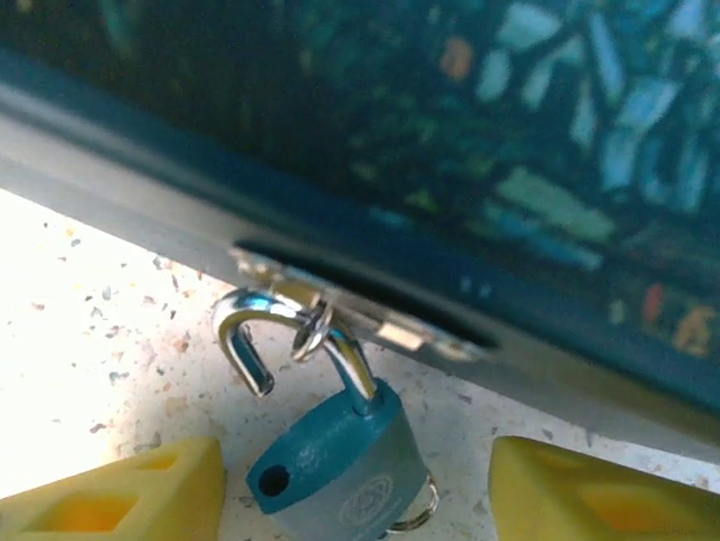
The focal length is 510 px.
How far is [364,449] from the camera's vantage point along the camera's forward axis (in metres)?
0.069

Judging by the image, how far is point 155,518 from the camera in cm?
6.3

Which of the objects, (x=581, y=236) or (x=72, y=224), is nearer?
(x=581, y=236)

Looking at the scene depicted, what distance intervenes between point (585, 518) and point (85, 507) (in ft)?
0.222

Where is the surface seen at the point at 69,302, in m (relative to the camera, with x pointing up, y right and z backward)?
(-0.006, -0.055, -0.094)

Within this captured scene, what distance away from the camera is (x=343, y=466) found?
0.069m

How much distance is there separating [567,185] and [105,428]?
0.300 ft

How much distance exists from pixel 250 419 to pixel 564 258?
0.080 m

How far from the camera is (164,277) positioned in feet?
0.323

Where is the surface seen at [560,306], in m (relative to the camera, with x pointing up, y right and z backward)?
(-0.002, 0.013, -0.033)

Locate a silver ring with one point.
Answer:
(423, 509)

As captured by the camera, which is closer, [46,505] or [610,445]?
[46,505]

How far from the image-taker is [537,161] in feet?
0.110

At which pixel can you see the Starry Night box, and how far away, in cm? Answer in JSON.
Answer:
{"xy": [476, 72], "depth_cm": 3.3}

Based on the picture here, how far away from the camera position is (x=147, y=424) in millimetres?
94

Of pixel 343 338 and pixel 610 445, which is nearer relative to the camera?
pixel 343 338

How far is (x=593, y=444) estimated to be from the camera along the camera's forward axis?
0.372ft

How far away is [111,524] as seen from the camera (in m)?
0.073

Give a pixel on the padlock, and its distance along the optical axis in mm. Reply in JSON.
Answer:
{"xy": [339, 475], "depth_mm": 68}
